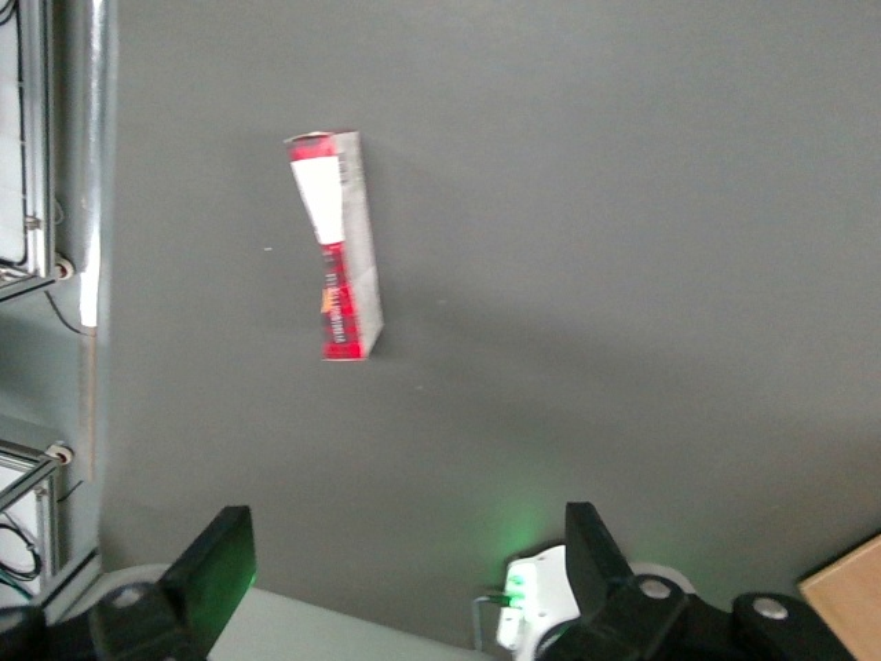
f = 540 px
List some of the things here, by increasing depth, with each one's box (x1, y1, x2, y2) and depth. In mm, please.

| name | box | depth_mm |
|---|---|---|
| red and white box | [285, 131, 383, 361] | 463 |
| metal frame | [0, 0, 55, 300] | 1339 |
| metal frame | [0, 441, 61, 584] | 1666 |

